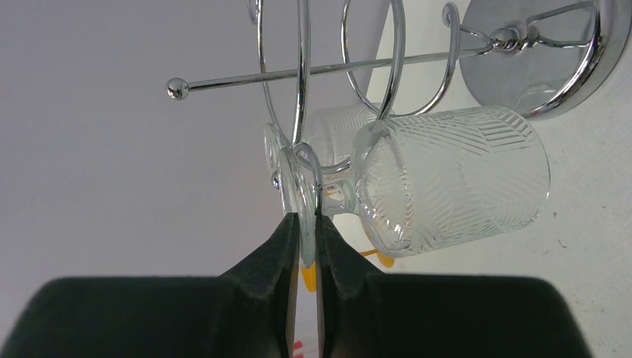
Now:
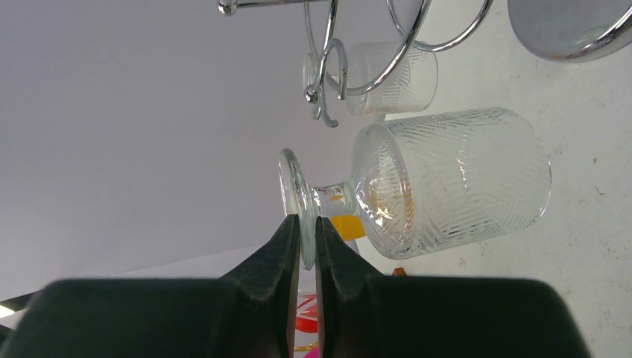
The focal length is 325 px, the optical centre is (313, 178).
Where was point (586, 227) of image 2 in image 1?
[553, 278]
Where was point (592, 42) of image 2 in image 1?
[542, 105]
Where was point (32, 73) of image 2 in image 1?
out of view
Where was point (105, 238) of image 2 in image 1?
hidden
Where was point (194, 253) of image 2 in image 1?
hidden
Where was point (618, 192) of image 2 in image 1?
[579, 246]
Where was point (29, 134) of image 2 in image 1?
out of view
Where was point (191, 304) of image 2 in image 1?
on the gripper
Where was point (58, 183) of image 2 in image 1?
out of view
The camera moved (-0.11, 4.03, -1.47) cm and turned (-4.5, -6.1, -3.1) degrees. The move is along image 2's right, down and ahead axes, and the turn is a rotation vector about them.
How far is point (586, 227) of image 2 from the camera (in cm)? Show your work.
Match in image 1: (553, 278)
Lens distortion: small
Corrected for the turn = (553, 278) rotated by (4.5, 6.1, 3.1) degrees = (599, 273)
Shift in y = 273 - 227 = 46 px
Pixels from centre = 273 - 178 = 95 px
Depth = (focal length · move down - pixels from centre · move ahead) / shift = (325 · 4.03 - 95 · (-1.47)) / 46 = (1309.75 - (-139.65)) / 46 = 1449.4 / 46 = 31.5 cm
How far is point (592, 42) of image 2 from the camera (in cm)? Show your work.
Match in image 1: (542, 105)
Lens distortion: small
Corrected for the turn = (542, 105) rotated by (4.5, 6.1, 3.1) degrees = (609, 85)
Shift in y = 85 - 42 = 43 px
Pixels from centre = 85 - 178 = -93 px
Depth = (focal length · move down - pixels from centre · move ahead) / shift = (325 · 4.03 - (-93) · (-1.47)) / 43 = (1309.75 - 136.71) / 43 = 1173.04 / 43 = 27.3 cm
